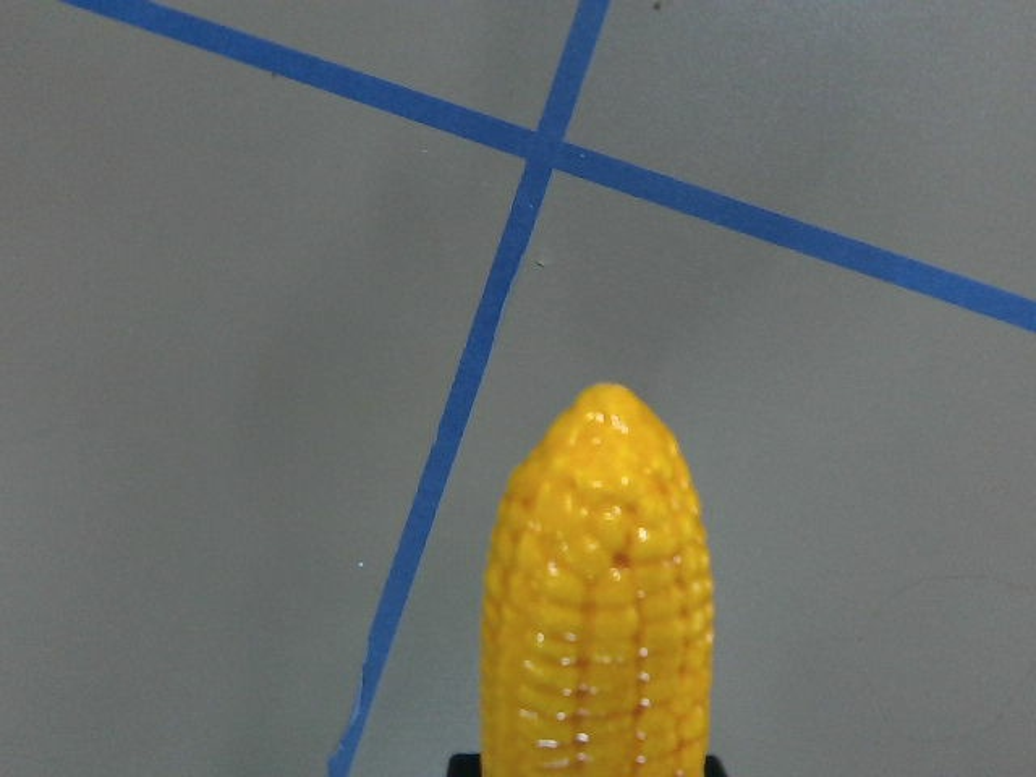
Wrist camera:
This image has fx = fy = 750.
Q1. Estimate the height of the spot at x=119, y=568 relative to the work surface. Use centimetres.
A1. Its height is 0.0 centimeters.

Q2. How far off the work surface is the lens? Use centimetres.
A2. It's 27.6 centimeters up.

